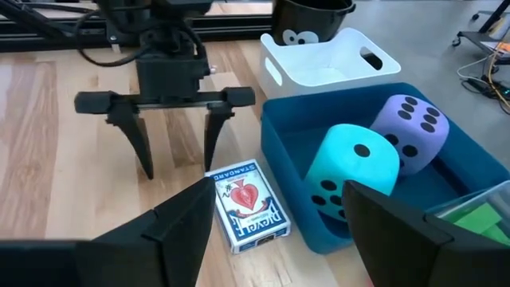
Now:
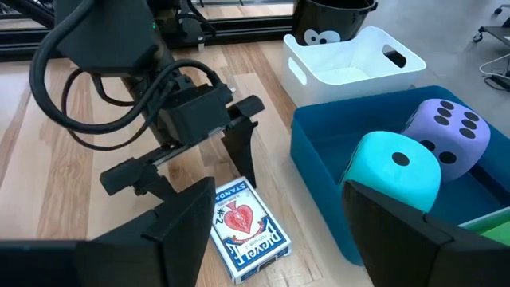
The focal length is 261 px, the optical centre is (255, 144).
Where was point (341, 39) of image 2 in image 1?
[319, 40]
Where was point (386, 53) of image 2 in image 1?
[363, 55]
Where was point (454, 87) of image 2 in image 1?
[431, 89]
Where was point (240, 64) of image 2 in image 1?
[217, 62]
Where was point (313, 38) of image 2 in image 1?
[292, 38]
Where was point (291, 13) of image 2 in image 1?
[270, 12]
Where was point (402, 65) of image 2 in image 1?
[378, 68]
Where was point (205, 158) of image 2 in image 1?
[176, 159]
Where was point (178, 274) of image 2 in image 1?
on the gripper
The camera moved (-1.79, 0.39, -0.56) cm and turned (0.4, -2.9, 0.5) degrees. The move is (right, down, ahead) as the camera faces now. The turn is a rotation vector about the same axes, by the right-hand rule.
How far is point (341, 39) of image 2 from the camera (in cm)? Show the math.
Match in image 1: (319, 40)
Lens distortion: small
Without the rotation = (319, 40) rotated by (-0.4, 2.9, -0.5) degrees = (332, 40)
Disparity in x = 332 - 341 = -9 px, too small to triangulate
Estimated depth ~ 46.6 cm
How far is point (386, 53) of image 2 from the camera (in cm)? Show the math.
Match in image 1: (363, 55)
Lens distortion: small
Without the rotation = (363, 55) rotated by (-0.4, 2.9, -0.5) degrees = (378, 54)
Disparity in x = 378 - 386 = -8 px, too small to triangulate
Estimated depth ~ 46.1 cm
